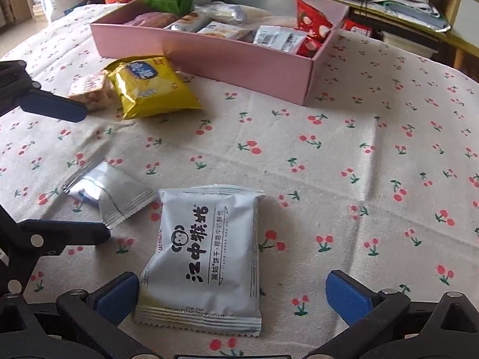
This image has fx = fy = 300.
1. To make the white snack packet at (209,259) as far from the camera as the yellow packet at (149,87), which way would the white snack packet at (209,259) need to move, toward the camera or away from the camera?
away from the camera
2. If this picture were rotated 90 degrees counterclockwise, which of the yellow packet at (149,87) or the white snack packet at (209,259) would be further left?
the yellow packet
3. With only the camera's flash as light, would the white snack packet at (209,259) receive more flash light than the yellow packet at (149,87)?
yes
